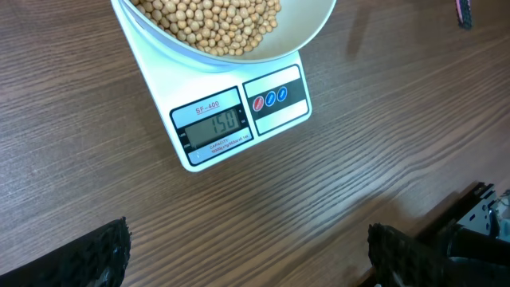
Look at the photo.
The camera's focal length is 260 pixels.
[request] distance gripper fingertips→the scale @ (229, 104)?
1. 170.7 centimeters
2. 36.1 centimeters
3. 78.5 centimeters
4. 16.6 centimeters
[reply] 4
